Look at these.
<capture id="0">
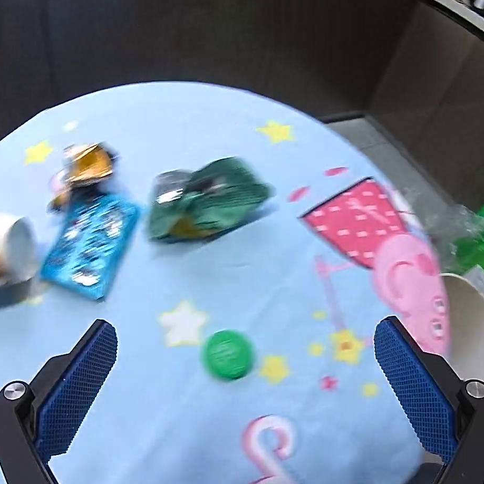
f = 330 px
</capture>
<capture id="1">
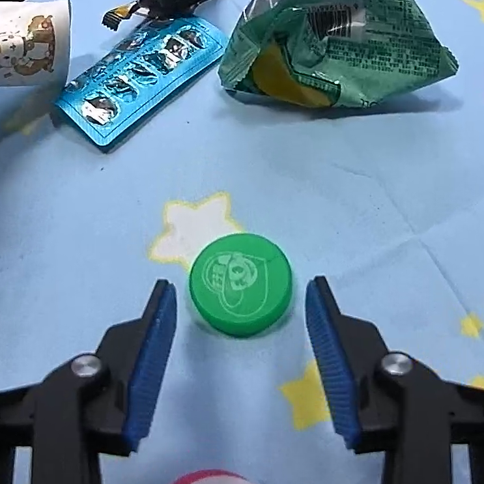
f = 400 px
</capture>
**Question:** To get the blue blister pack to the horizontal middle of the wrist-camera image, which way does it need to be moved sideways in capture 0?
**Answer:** right

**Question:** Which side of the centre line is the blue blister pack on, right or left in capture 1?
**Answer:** left

